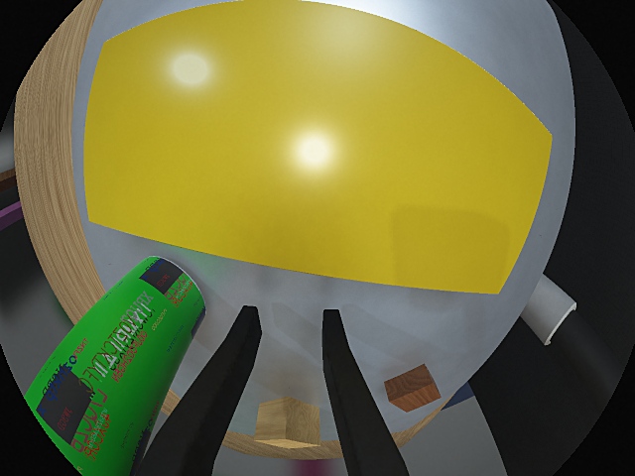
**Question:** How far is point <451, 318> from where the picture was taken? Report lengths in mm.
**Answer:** 120 mm.

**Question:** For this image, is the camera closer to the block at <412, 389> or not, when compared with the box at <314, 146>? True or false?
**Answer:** False.

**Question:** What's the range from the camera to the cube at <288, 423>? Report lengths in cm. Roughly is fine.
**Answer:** 13 cm.

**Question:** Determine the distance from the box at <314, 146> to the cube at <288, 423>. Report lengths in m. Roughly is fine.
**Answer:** 0.21 m.

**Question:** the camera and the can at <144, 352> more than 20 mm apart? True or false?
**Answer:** True.

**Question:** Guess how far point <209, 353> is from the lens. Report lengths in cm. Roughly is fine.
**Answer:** 13 cm.

